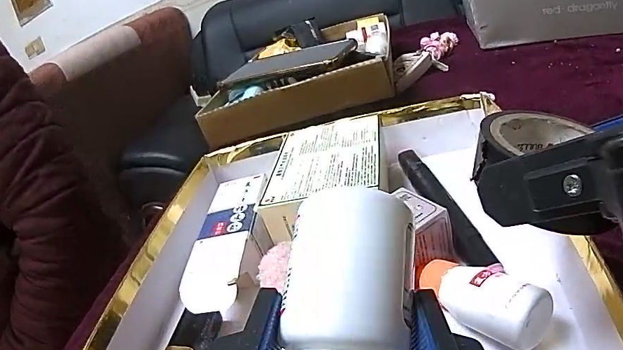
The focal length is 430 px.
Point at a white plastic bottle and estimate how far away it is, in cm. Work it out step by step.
Pixel: (351, 271)
Endpoints: (284, 296), (410, 308)
Size in pixels = sqrt((410 - 284)**2 + (308 - 296)**2) = 127 px
True size ~ 3.1 cm
Depth = focal length * true size / size in pixels = 430 * 3.1 / 127 = 10.5 cm
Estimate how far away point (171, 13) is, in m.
1.675
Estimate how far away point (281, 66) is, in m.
0.456
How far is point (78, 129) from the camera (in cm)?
112.3
